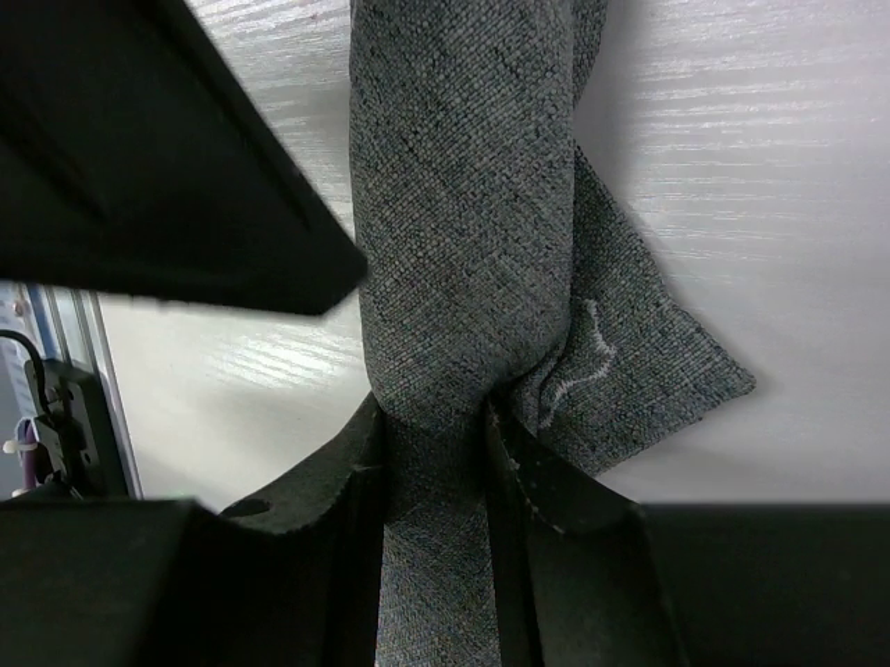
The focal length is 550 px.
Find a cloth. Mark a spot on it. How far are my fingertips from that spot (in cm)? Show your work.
Where the fingertips would meet: at (435, 410), depth ≈ 14.9 cm
Cloth: at (515, 284), depth ≈ 11.5 cm
Forward = object depth - fingertip depth = 11.5 - 14.9 = -3.4 cm
Right of the fingertips ≈ 1.7 cm
Down from the fingertips ≈ -3.1 cm
Straight-line distance = √(forward² + right² + down²) = √((-3.4)² + 1.7² + (-3.1)²) = 4.9 cm
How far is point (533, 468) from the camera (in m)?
0.096
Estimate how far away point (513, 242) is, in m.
0.115
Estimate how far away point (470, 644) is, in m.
0.139
